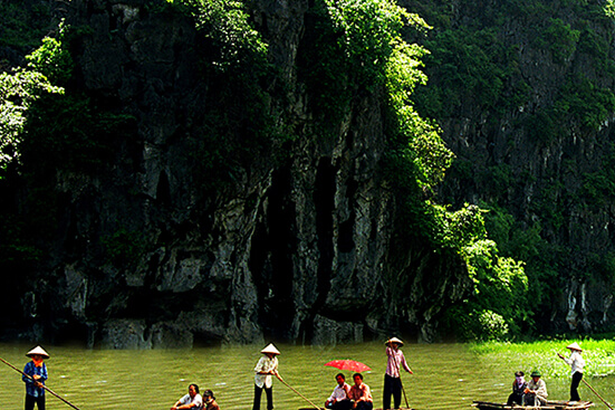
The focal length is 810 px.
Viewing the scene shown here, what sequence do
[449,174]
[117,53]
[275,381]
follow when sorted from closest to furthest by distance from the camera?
[275,381] → [117,53] → [449,174]

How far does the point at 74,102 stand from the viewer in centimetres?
3400

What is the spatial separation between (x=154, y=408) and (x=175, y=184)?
57.6ft

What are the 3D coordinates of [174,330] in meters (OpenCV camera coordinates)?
(-5.56, 5.25, 34.01)

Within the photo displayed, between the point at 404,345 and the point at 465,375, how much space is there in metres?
14.1

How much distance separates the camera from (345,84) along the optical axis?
1461 inches

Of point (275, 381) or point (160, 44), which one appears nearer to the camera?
point (275, 381)

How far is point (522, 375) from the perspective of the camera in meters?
16.2

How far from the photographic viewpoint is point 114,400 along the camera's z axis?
18.3m

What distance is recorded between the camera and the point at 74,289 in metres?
32.5

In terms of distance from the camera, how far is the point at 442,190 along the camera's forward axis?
2039 inches

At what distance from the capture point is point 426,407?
58.5 feet

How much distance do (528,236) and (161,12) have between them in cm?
2690

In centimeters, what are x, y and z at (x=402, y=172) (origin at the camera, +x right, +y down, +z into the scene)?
(464, -158, 3918)

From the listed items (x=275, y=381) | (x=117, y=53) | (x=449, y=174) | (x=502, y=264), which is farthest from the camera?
(x=449, y=174)

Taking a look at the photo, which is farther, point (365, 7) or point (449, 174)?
point (449, 174)

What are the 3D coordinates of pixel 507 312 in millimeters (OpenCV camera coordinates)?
(10478, 5616, 41714)

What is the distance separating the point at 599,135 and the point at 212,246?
3313 cm

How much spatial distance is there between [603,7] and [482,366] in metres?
42.7

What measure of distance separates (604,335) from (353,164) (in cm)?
1867

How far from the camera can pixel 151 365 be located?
85.0 feet

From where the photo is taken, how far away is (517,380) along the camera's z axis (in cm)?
1624

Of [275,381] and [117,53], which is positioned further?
[117,53]
